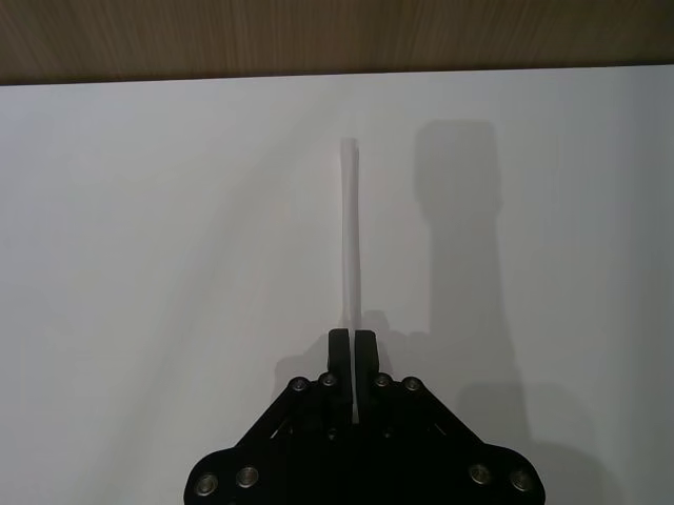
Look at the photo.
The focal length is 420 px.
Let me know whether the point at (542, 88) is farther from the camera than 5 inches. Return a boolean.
True
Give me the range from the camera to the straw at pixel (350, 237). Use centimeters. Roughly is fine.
It's about 21 centimeters away.
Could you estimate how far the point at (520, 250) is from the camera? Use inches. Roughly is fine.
Somewhere near 8 inches.
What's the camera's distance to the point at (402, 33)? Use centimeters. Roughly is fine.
It's roughly 29 centimeters from the lens.
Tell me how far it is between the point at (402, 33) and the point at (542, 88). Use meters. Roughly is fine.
About 0.11 meters, straight-line.
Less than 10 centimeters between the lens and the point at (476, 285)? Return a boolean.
False
